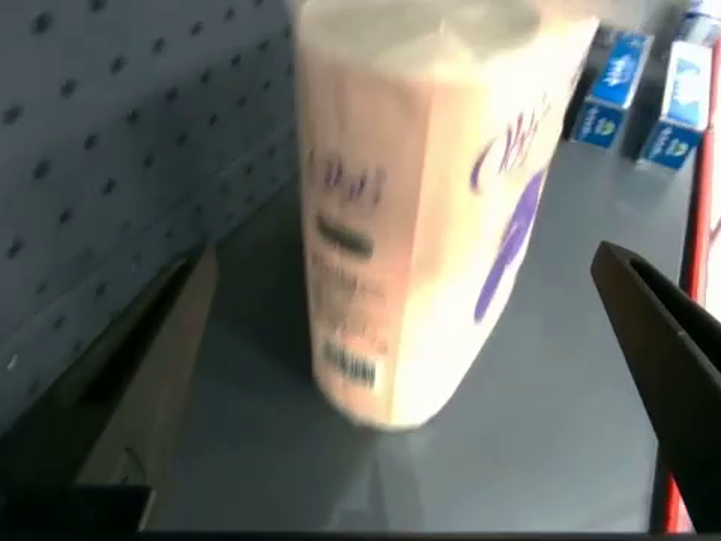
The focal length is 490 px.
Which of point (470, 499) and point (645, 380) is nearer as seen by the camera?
point (645, 380)

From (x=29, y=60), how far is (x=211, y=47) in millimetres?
96

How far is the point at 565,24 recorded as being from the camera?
6.02 inches

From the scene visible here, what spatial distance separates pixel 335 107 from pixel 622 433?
0.223m

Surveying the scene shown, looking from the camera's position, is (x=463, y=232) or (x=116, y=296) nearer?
(x=463, y=232)

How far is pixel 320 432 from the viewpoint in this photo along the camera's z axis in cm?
25.4

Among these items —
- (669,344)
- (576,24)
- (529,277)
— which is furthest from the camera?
(529,277)

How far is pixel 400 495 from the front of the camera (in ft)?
0.759

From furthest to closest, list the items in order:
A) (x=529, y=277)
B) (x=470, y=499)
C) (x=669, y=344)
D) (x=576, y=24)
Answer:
(x=529, y=277)
(x=470, y=499)
(x=576, y=24)
(x=669, y=344)

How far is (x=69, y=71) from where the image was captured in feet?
0.721

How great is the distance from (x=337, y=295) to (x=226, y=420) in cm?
11.2

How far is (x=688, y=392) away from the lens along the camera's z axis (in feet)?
0.282

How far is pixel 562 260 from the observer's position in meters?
0.331

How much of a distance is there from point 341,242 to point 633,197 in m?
0.303

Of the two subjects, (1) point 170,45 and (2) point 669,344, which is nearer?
(2) point 669,344

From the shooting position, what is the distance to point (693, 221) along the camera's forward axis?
0.365m

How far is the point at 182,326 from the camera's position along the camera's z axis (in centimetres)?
10.6

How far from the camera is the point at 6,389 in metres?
0.241

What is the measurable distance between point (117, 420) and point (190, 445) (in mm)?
190

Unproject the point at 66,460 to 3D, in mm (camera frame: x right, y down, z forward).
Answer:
(-41, 26, 69)

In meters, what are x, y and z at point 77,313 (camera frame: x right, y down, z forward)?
(-0.149, 0.023, 0.261)

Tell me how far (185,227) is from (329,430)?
151 millimetres

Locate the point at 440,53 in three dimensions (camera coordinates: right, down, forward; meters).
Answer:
(0.020, -0.055, 0.126)
